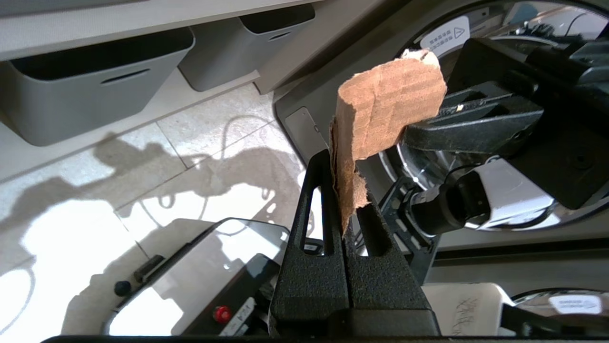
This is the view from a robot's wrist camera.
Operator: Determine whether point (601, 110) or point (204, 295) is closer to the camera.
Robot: point (601, 110)
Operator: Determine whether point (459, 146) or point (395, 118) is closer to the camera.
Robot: point (395, 118)
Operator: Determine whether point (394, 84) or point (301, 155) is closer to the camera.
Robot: point (394, 84)
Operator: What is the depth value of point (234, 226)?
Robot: around 59.4 cm
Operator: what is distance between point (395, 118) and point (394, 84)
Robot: around 1.5 cm
